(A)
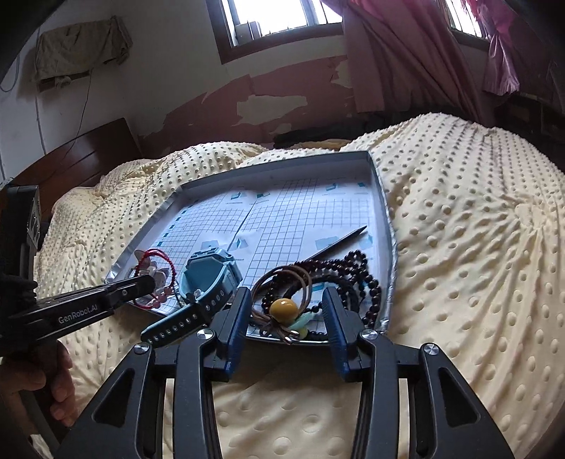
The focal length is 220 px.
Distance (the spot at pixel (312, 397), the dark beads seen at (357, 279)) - 87mm
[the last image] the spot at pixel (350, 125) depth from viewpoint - 852mm
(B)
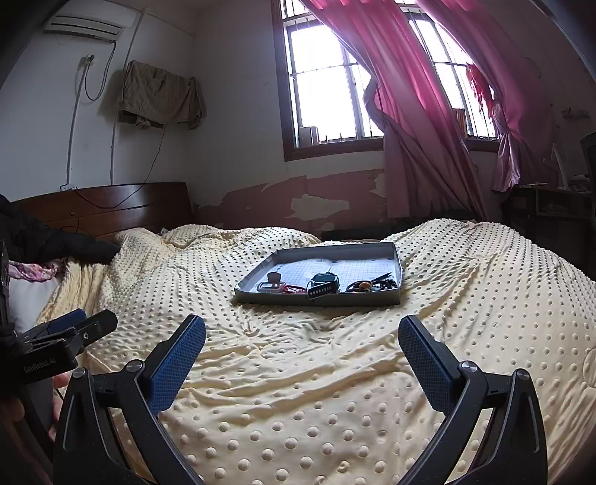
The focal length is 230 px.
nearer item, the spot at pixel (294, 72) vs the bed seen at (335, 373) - The bed seen at (335, 373)
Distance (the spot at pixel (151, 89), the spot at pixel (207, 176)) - 874mm
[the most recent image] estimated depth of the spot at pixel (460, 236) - 538mm
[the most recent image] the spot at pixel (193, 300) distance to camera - 431mm
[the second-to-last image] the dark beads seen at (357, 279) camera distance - 149mm
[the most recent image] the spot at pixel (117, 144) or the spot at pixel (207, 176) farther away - The spot at pixel (207, 176)
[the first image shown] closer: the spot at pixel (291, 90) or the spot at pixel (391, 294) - The spot at pixel (391, 294)
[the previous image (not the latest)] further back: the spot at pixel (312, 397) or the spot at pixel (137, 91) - The spot at pixel (137, 91)
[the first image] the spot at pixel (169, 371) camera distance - 64mm
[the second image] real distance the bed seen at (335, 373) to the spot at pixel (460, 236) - 555mm
